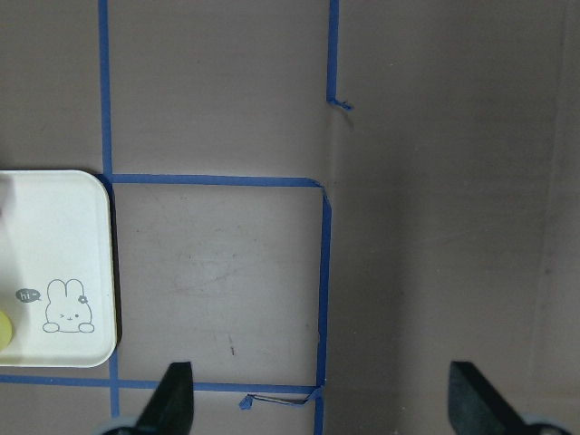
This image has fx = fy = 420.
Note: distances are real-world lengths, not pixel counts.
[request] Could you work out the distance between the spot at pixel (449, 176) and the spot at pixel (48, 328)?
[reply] ~18.9 in
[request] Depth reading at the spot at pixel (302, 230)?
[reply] ~18.2 in
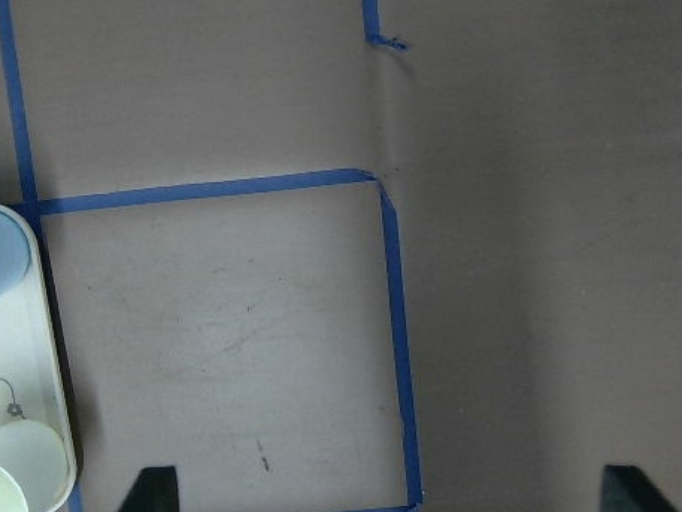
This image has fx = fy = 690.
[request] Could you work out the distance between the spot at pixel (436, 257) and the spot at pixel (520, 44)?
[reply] ~5.9 in
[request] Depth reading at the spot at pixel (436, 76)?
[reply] ~17.6 in
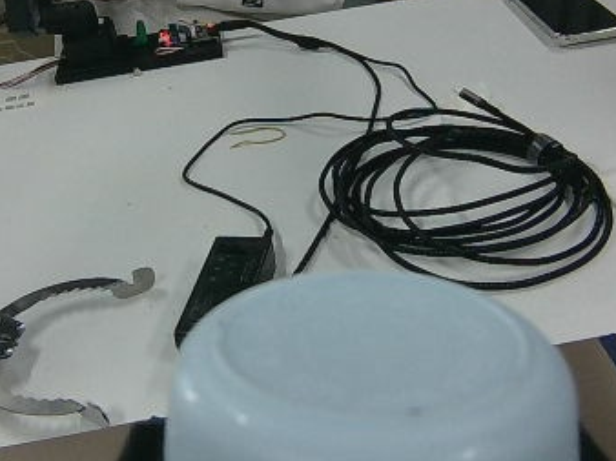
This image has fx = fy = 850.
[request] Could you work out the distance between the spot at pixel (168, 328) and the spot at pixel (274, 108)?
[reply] ~12.7 in
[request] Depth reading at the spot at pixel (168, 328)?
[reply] ~24.1 in
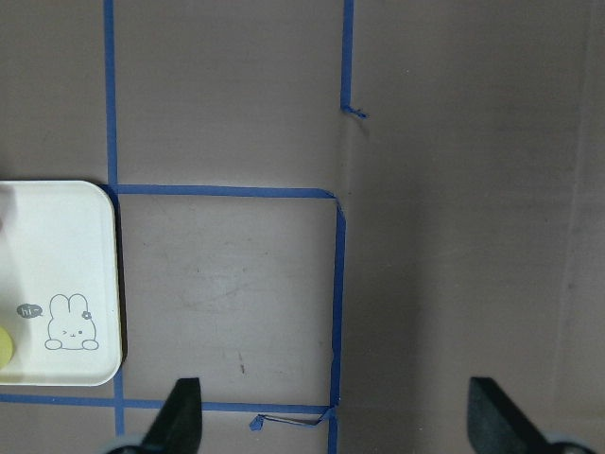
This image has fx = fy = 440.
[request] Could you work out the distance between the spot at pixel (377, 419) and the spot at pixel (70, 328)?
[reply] ~13.9 in
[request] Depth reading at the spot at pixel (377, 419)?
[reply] ~19.2 in
